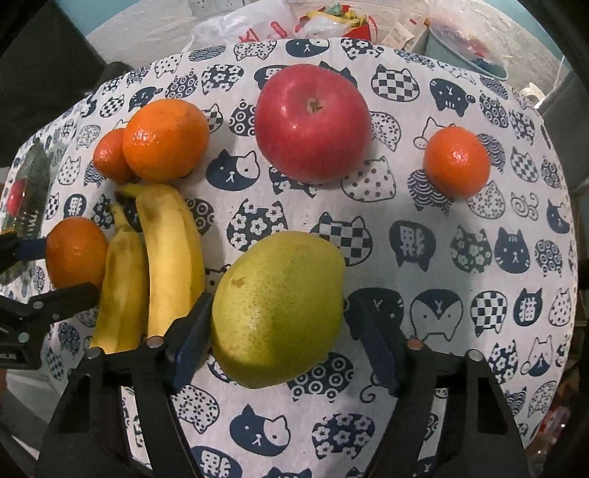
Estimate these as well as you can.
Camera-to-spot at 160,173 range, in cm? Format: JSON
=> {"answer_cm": 12.9}
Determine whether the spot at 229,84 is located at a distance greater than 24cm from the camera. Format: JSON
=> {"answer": false}
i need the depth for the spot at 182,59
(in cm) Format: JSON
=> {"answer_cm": 16.6}
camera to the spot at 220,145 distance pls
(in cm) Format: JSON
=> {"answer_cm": 16.2}
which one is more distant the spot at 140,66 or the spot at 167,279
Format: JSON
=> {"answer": "spot at 140,66"}
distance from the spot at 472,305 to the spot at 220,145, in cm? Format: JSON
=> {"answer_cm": 22.1}
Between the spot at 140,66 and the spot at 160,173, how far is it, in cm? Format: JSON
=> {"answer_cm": 19.9}
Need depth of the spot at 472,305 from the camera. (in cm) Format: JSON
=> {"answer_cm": 12.1}
